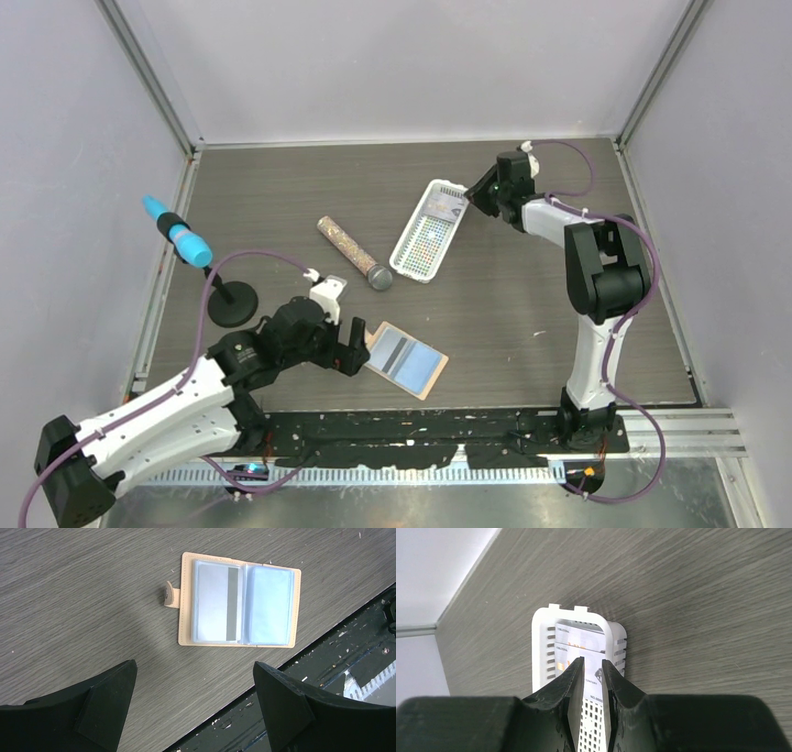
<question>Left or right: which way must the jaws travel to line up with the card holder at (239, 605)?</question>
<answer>Relative to the end effector, the card holder at (239, 605) falls on the right.</answer>
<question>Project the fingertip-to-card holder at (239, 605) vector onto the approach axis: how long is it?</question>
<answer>Along where the gripper points, the separation between its tips and the card holder at (239, 605) is 10.6 centimeters.</answer>
